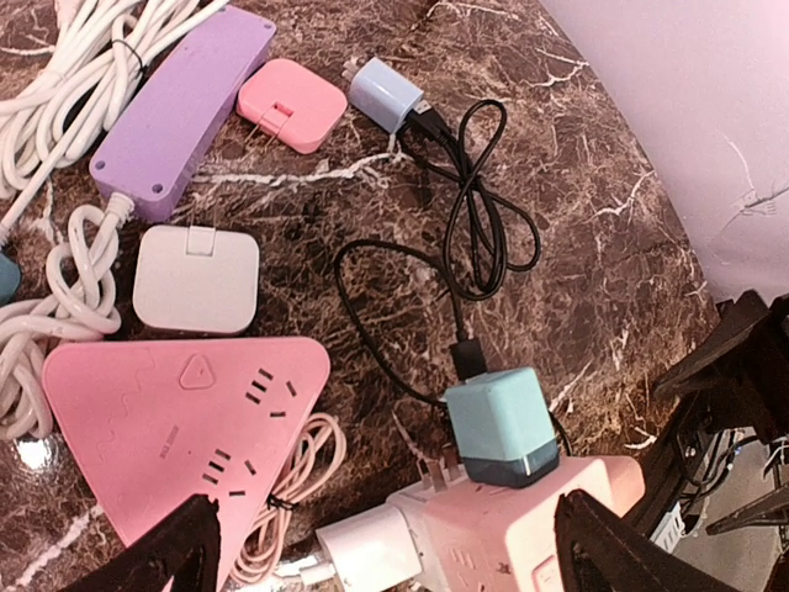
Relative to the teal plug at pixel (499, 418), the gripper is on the left.
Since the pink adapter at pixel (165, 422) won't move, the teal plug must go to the left in the image to meet it.
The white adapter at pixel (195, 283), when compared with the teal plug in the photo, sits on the left.
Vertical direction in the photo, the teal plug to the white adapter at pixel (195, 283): up.
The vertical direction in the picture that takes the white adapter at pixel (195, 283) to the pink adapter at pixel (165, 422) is down.
